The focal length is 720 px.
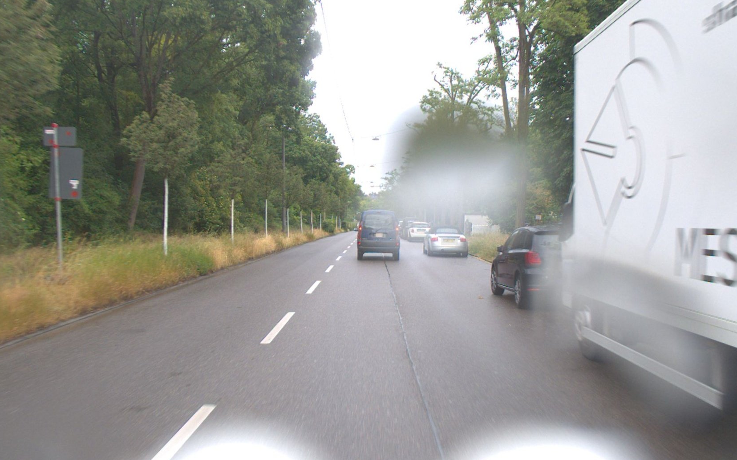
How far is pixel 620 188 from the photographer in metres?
6.42

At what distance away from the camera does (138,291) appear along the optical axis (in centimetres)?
1445

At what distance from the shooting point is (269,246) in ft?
108

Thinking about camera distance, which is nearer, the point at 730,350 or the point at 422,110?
the point at 730,350

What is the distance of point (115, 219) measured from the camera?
36096mm

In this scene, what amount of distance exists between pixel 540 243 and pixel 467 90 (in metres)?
36.7

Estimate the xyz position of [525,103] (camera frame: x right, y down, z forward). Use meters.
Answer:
(6.05, -4.65, 27.46)

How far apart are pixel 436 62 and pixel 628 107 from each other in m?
46.9

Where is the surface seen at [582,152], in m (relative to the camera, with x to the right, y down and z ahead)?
(2.24, -0.77, 7.50)

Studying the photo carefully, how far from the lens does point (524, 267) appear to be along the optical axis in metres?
12.6

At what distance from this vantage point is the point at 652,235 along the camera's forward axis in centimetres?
567

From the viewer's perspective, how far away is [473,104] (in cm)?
5074

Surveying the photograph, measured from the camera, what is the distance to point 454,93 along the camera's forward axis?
5061 centimetres

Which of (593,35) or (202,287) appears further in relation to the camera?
(202,287)

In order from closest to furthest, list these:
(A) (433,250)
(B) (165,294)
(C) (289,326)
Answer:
(C) (289,326) < (B) (165,294) < (A) (433,250)

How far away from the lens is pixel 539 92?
105 feet

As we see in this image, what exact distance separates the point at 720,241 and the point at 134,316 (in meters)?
9.47

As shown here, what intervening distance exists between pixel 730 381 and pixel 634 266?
1.55 metres

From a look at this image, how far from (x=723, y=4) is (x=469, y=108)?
4258 centimetres

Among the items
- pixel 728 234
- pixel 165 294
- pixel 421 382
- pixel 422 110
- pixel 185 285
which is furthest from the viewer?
pixel 422 110

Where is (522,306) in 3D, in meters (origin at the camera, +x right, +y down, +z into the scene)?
(2.80, 1.32, 13.03)

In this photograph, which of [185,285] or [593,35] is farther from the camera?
[185,285]

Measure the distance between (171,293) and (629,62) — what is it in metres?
11.6
